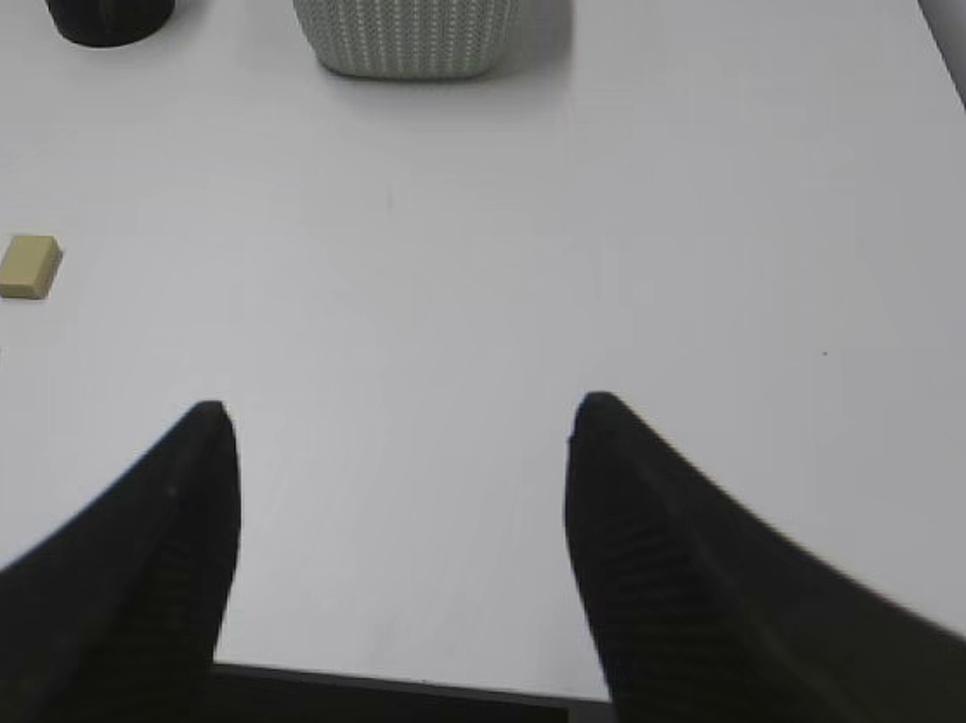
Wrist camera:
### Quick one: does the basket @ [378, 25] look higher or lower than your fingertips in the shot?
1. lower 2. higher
2

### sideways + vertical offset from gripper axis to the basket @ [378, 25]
0.8 cm left, then 1.0 cm up

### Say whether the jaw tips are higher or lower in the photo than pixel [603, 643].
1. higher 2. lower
1

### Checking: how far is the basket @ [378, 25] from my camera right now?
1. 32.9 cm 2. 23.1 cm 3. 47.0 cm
3

